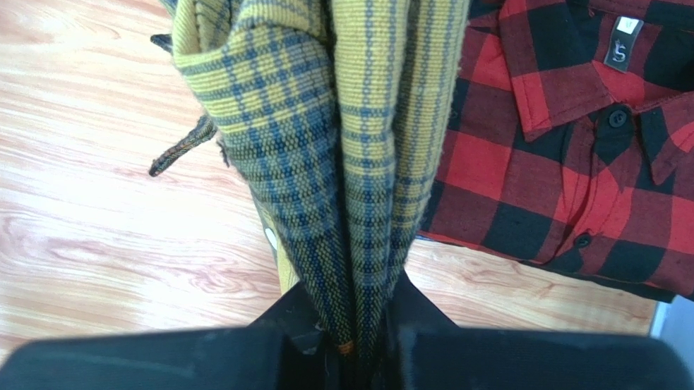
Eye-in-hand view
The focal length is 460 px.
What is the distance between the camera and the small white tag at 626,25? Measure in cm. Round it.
The small white tag at 626,25 sits about 30 centimeters away.

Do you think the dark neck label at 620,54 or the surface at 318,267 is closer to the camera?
The surface at 318,267.

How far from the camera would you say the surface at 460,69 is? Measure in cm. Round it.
Approximately 31 centimeters.

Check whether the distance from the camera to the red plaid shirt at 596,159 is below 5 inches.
no

